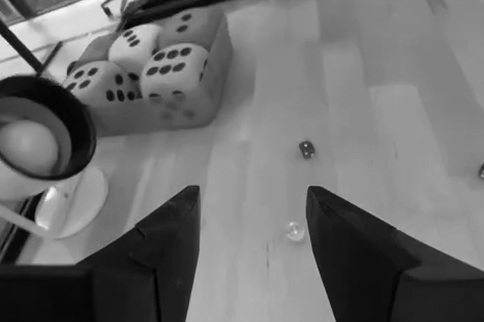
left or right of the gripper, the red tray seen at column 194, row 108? left
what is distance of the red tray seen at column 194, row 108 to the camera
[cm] 43.0 cm
